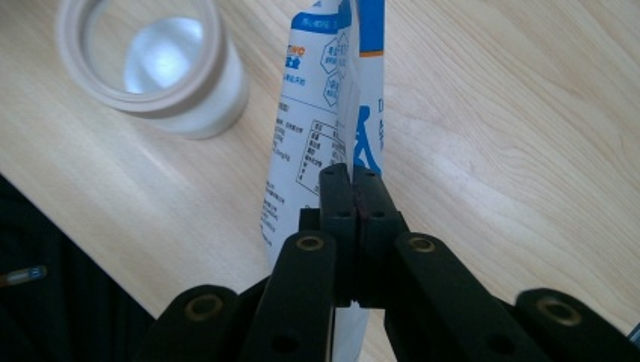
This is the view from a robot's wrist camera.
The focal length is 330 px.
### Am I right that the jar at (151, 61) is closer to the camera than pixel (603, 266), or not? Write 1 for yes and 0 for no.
1

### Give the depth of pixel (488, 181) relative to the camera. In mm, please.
Around 263 millimetres.

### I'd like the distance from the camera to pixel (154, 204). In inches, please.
9.8 inches.

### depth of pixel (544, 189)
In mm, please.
Its depth is about 266 millimetres.

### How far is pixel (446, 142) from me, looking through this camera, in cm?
The depth is 26.2 centimetres.

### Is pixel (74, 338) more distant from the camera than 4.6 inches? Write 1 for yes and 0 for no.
1

